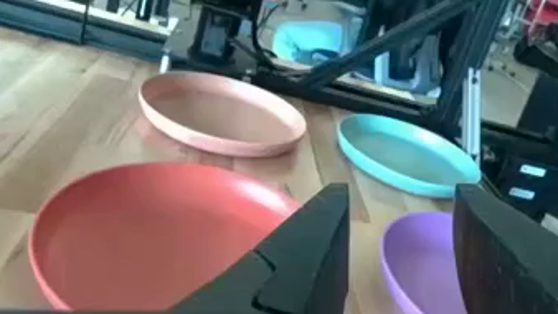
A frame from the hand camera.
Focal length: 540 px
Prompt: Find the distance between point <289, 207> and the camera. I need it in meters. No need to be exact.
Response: 0.44

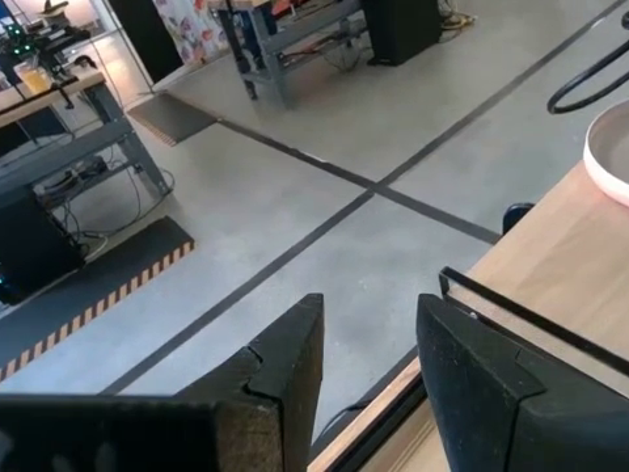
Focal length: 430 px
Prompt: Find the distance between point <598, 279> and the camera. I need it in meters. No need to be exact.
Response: 0.37

